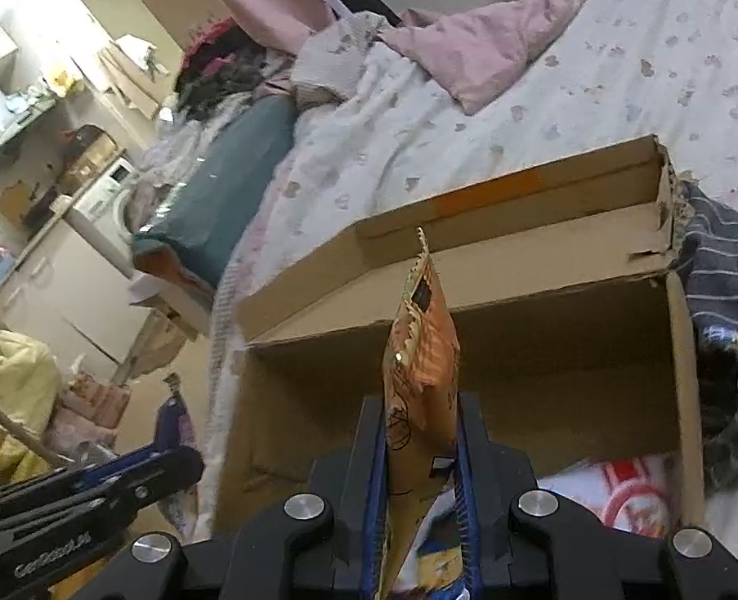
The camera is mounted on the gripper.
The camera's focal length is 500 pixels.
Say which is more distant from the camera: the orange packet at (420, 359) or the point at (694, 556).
the orange packet at (420, 359)
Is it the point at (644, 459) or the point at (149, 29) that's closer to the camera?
the point at (644, 459)
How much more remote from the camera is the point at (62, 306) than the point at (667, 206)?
207.4cm
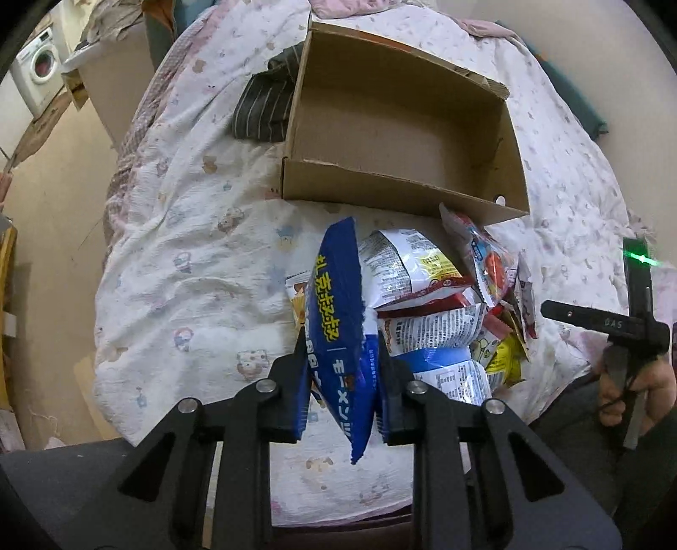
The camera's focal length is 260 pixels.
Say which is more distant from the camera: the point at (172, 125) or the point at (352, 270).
the point at (172, 125)
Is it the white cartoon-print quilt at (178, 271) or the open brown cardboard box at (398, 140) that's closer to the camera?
the white cartoon-print quilt
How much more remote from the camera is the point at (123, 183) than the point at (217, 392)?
8.6cm
